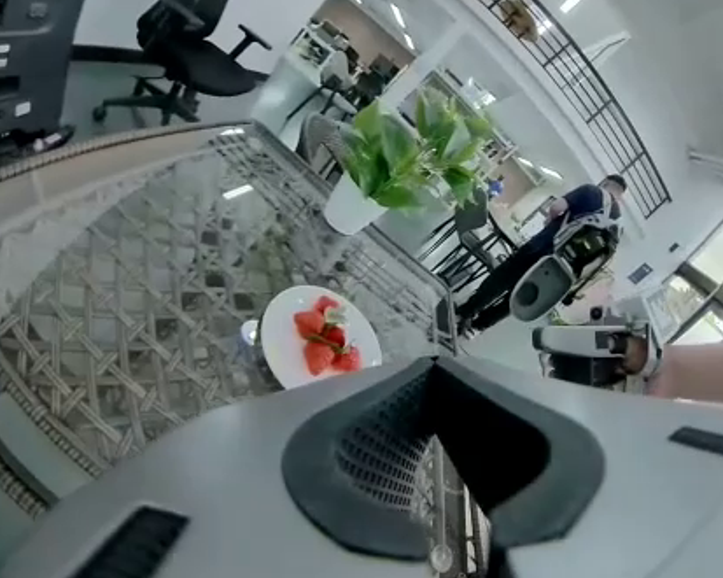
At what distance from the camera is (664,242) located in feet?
9.426

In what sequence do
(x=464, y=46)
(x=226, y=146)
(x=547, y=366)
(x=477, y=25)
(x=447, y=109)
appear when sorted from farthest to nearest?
(x=464, y=46) → (x=477, y=25) → (x=226, y=146) → (x=447, y=109) → (x=547, y=366)

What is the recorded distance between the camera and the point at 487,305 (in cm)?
182.3

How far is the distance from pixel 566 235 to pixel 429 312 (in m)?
1.299

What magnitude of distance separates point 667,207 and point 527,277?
17.883ft

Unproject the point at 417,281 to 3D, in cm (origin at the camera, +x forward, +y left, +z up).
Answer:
(59.2, -12.5, 1.6)

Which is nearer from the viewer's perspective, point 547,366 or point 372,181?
point 547,366

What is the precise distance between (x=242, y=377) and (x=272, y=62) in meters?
3.343

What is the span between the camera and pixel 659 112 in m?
2.155

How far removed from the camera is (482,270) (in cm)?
222.3

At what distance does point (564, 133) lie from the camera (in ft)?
9.763

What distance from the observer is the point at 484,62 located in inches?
116.63

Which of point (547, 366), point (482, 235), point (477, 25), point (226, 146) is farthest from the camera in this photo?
point (477, 25)

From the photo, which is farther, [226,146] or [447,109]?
[226,146]

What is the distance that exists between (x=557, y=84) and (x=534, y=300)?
3990mm

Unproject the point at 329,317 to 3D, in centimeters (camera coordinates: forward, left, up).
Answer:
(31.3, 3.6, -3.3)

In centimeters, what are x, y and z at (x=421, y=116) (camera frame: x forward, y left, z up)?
(35.8, -8.6, 27.7)

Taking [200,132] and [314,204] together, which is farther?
[314,204]

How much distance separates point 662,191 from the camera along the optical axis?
9.470 ft

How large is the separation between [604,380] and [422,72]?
4720 mm

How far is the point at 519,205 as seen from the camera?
15.209 ft

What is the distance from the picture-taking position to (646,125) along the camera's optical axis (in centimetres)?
240.9

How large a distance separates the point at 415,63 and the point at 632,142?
14.217ft
